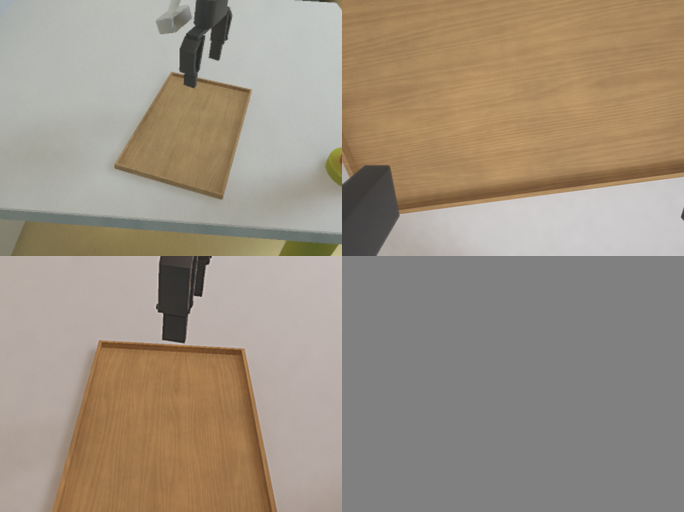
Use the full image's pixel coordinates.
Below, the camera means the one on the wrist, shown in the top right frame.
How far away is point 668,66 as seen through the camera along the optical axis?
0.602ft

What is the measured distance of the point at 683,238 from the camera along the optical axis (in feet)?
0.806

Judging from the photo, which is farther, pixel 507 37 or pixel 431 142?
pixel 431 142

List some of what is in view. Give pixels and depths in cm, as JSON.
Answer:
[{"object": "tray", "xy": [512, 96], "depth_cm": 19.3}]

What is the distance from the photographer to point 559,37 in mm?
177

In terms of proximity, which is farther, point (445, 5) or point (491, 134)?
point (491, 134)

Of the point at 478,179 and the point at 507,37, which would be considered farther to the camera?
the point at 478,179

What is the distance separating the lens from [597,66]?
0.604 ft

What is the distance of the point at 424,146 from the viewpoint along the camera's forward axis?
209 millimetres

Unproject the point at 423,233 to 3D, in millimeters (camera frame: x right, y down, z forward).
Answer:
(-85, 100, 246)

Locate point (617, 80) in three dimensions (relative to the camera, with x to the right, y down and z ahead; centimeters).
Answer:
(7.5, -3.5, 18.8)

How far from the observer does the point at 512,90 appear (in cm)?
19.1

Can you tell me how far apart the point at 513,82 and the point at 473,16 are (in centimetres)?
5.2

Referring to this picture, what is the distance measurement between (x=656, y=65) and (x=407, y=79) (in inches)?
7.06

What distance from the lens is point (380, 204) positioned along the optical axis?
0.071 meters

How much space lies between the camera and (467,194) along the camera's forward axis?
225mm

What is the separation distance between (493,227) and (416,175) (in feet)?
0.282
